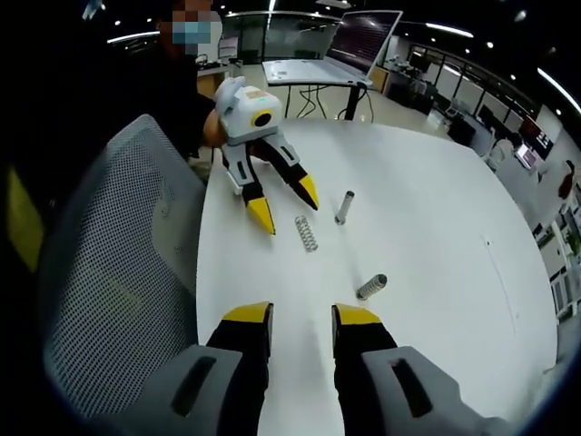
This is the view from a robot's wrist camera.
Input: Report the depth value at the surface at <411, 79>. (in centimetres)
Output: 306.0 centimeters
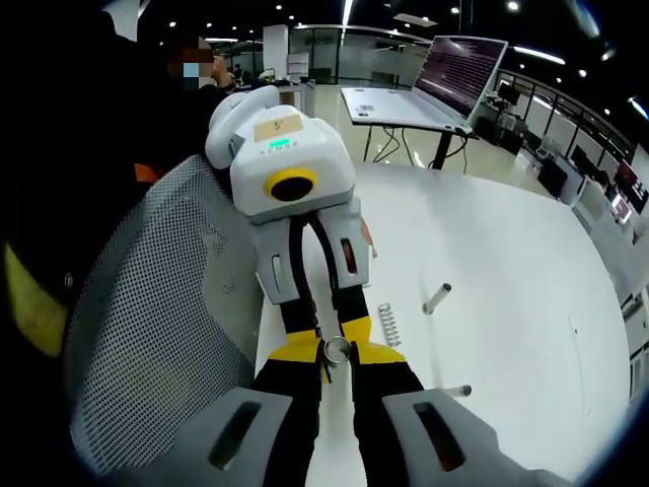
Input: Report the depth value at the surface at <202, 287>. (in centimetres)
Output: 19.5 centimeters
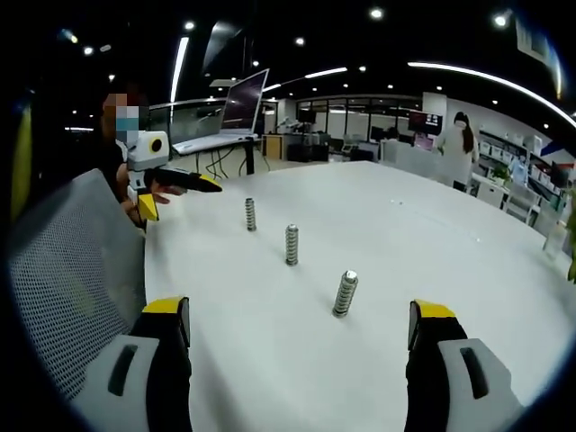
Input: Report the depth value at the surface at <262, 220>. (in centimetres)
Output: 37.2 centimeters
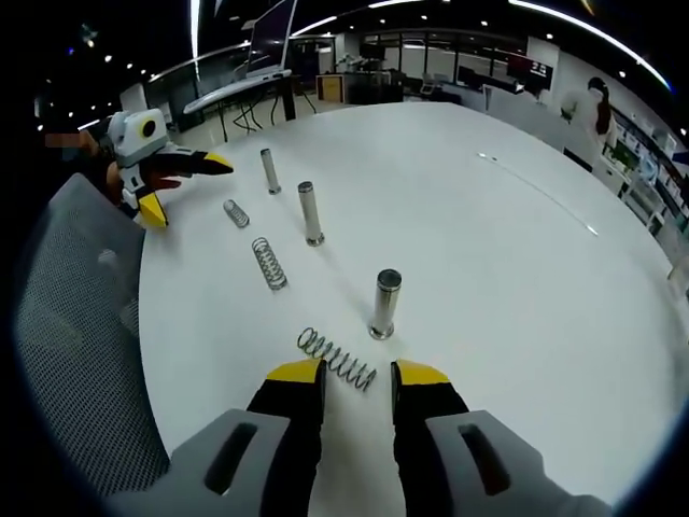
Input: Report the depth value at the surface at <477, 145>. (in centimetres)
Output: 39.5 centimeters
